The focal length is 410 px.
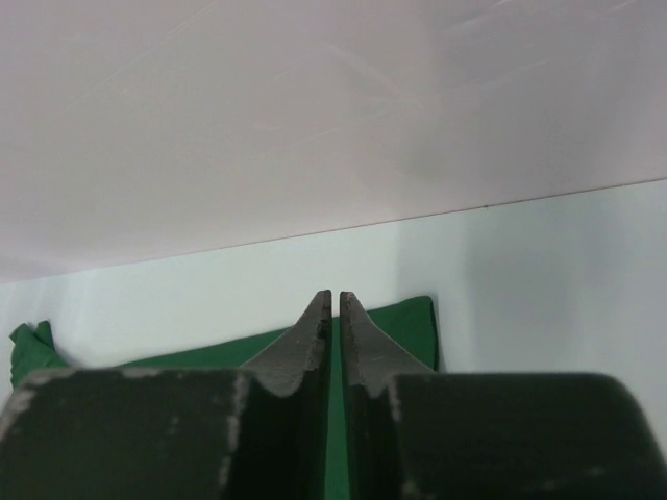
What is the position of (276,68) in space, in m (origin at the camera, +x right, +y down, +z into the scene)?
(-0.021, -0.063, 0.138)

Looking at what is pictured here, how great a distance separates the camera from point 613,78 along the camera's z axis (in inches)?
5.02

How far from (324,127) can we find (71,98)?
10.4 cm

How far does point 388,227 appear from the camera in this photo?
0.259 meters

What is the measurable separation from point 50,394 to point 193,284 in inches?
13.60

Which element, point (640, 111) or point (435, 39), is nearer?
point (435, 39)

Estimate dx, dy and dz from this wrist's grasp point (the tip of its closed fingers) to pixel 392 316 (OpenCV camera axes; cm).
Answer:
(3.3, 2.0, 8.9)

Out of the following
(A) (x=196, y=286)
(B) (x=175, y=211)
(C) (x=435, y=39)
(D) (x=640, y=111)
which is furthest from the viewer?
(A) (x=196, y=286)

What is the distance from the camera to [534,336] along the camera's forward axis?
0.635 feet

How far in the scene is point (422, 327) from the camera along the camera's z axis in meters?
0.225

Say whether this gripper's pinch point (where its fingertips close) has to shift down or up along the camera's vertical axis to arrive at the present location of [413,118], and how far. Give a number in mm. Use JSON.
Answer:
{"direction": "up", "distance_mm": 69}

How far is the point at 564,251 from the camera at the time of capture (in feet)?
0.643

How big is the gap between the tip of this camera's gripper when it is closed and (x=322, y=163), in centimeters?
7.7

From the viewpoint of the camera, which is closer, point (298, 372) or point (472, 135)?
point (298, 372)

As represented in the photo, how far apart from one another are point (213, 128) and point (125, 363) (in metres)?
0.309

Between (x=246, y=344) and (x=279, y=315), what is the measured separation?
36 mm

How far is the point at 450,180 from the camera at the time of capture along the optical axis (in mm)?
201

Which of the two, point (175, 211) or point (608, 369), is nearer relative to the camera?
point (608, 369)

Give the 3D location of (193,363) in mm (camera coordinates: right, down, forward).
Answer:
(-119, 90, 333)

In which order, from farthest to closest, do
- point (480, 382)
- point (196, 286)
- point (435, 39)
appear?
point (196, 286)
point (435, 39)
point (480, 382)

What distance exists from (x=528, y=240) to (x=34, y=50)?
8.77 inches

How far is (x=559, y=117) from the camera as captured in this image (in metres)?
0.147

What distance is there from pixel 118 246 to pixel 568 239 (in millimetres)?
369

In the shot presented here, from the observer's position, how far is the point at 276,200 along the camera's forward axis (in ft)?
0.804

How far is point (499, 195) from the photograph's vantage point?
0.692 ft

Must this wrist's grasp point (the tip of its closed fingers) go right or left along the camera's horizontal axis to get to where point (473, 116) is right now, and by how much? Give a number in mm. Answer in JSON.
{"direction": "right", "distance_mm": 52}

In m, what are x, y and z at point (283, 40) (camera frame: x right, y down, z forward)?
(-0.017, -0.066, 0.126)
